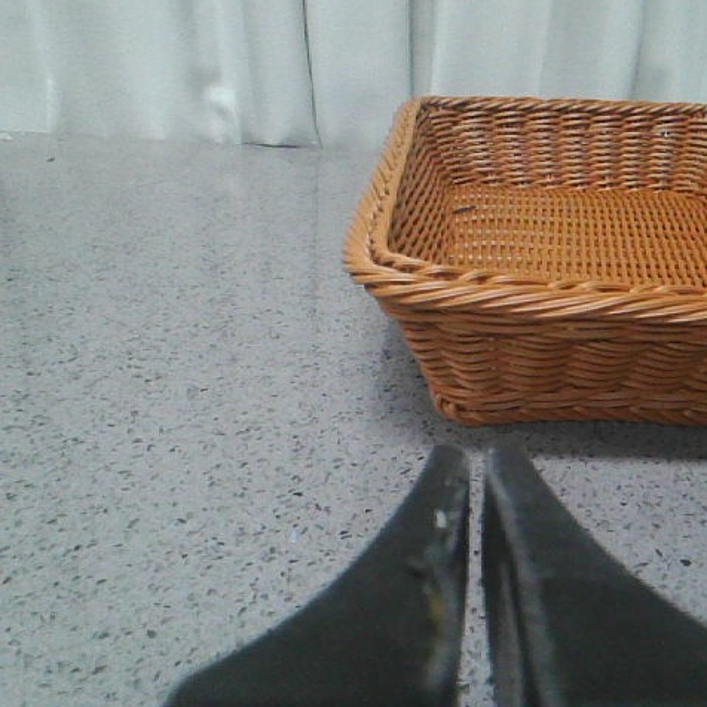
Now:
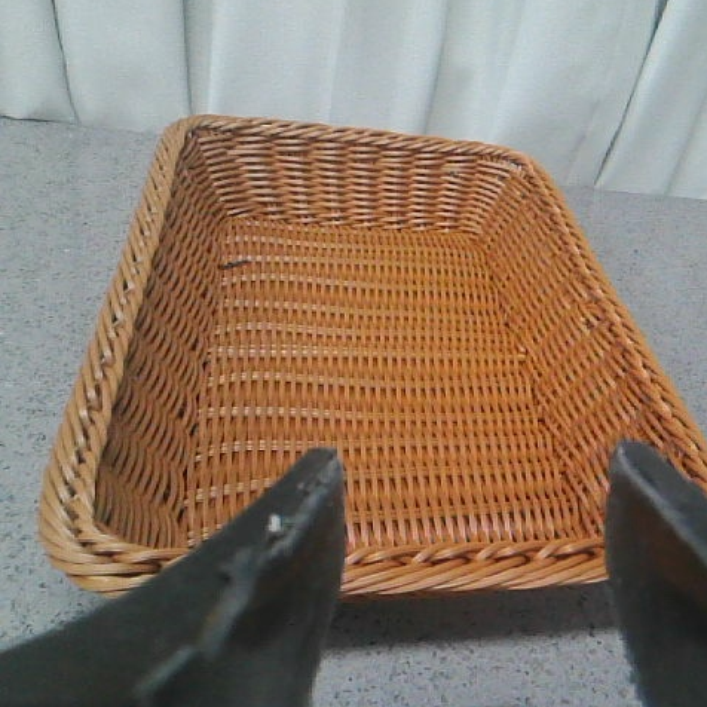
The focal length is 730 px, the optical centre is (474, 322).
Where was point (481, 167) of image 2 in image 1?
[693, 124]
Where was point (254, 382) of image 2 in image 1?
hidden
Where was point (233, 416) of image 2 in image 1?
hidden
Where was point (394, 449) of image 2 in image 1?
hidden
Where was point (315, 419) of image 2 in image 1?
hidden
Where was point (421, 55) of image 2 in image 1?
[620, 53]
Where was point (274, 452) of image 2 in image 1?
hidden
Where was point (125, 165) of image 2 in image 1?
[361, 168]
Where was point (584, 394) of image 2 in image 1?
out of view
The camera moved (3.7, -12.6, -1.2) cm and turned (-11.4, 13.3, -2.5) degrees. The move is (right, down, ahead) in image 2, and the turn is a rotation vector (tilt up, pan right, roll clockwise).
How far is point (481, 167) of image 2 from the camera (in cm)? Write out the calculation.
In image 1: (693, 124)
Lens distortion: small
Corrected for the turn = (693, 124) rotated by (11.4, -13.3, 2.5) degrees = (538, -24)
Shift in y = -24 - 167 = -191 px
Pixels from centre = -24 - 322 = -346 px
Depth = (focal length * move down - pixels from centre * move ahead) / shift = (730 * (-12.6) - (-346) * (-1.2)) / (-191) = (-9198 - 415.2) / (-191) = -9613.2 / (-191) = 50.3 cm
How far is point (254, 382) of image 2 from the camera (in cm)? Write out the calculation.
In image 1: hidden, so can't triangulate
Depth ≈ 36.1 cm
